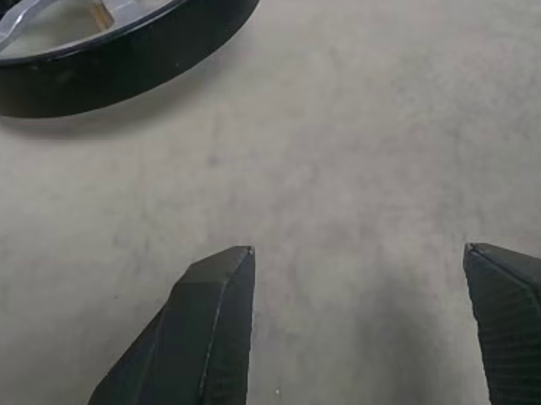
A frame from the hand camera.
how far is it pixel (519, 69) to pixel (448, 153)
(Unit: mm) Format: JSON
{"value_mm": 46}
Which is closer to the camera if you compare pixel (5, 148) and pixel (127, 296)? Format: JSON
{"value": "pixel (127, 296)"}
Could you estimate how far pixel (519, 69) is from the camera, in mm? Format: JSON
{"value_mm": 174}
Hey, which is nearer the camera, pixel (448, 153) or pixel (204, 373)? Format: JSON
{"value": "pixel (204, 373)"}
Tell me the distance from the viewpoint to pixel (62, 304). (Unit: mm) Format: JSON
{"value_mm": 124}
